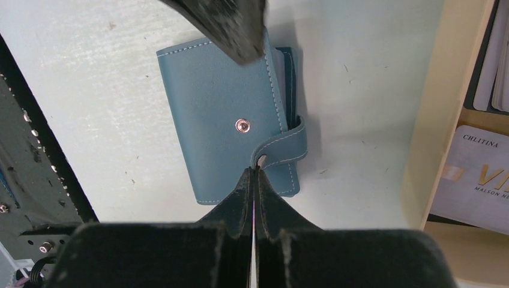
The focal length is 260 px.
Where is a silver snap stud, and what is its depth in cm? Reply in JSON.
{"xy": [242, 125], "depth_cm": 15.1}
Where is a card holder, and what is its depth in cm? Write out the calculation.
Pixel: (232, 100)
Opposite edges: (175, 126), (296, 111)
Span in pixels = √((296 − 175)² + (126 − 111)²) = 122 px
Actual span ≈ 7.5 cm
Depth = focal length × actual span ÷ span in pixels = 260 × 7.5 ÷ 122 = 16.0 cm
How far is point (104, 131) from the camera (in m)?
0.199
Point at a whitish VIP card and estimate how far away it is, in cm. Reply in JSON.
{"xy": [470, 201], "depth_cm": 14.8}
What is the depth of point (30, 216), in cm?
25.0
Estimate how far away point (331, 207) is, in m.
0.192
